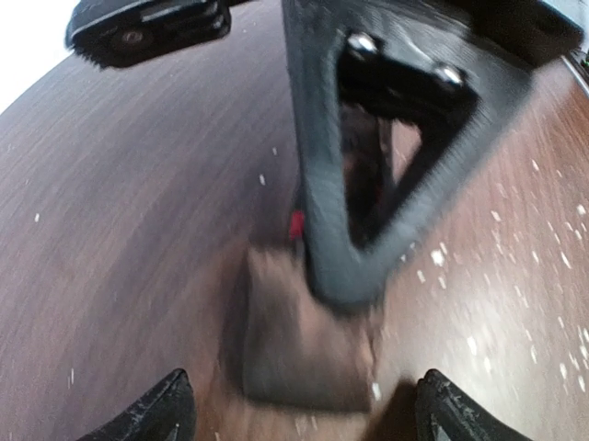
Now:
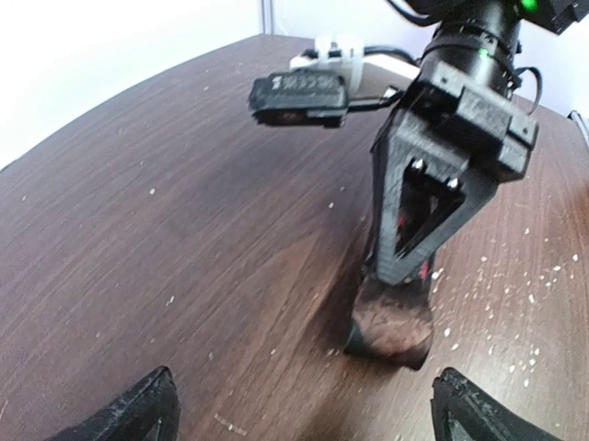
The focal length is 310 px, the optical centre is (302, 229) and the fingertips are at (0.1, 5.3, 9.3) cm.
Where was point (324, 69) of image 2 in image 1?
out of view
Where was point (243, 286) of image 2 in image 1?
[155, 338]
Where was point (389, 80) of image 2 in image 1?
out of view
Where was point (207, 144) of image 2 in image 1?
[97, 135]
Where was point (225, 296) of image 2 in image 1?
[135, 358]
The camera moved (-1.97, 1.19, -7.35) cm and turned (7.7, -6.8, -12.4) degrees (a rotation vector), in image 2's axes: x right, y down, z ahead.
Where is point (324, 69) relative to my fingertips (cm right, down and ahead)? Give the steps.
Match in image 1: out of view, so can't triangulate
Depth by eye ≈ 14.8 cm
Right of the camera ≈ 1.2 cm
Down from the camera ≈ -8.4 cm
From the fingertips = (right, down, depth) - fingertips = (1.2, -8.4, 14.8) - (0.1, 5.3, 9.3) = (1.1, -13.7, 5.5) cm
If I closed now, would that point be between the fingertips? no
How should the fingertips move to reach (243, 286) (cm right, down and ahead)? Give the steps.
Match in image 1: (155, 338)
Lens distortion: too large to triangulate
Depth by eye ≈ 18.3 cm
Right of the camera = (x - centre x) × depth / focal length = (243 - 302) × 18.3 / 310 = -3.5 cm
Down from the camera = (y - centre y) × depth / focal length = (286 - 229) × 18.3 / 310 = 3.4 cm
From the fingertips = (right, down, depth) - fingertips = (-3.5, 3.4, 18.3) - (0.1, 5.3, 9.3) = (-3.6, -1.9, 9.0) cm
If I closed now, would that point be between the fingertips? no
